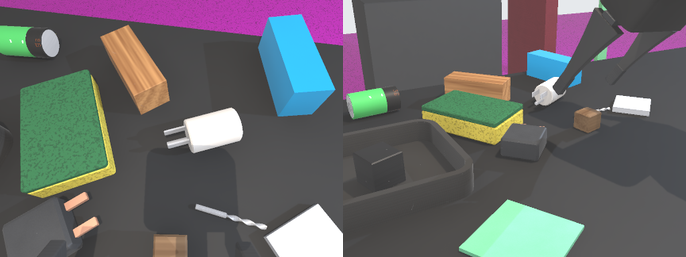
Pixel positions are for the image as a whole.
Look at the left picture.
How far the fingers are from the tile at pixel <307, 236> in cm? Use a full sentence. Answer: The tile at pixel <307, 236> is located 11.5 cm from the end effector's fingertips.
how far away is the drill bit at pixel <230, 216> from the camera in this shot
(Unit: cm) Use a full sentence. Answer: Relative to the camera, the drill bit at pixel <230, 216> sits at a depth of 17.2 cm.
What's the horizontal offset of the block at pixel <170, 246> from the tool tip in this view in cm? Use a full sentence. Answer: The horizontal offset in the image from the tool tip to the block at pixel <170, 246> is 1.1 cm right.
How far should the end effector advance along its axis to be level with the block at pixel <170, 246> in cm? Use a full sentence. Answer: Moving straight along its axis, the tool tip reaches the level of the block at pixel <170, 246> after 2.8 cm.
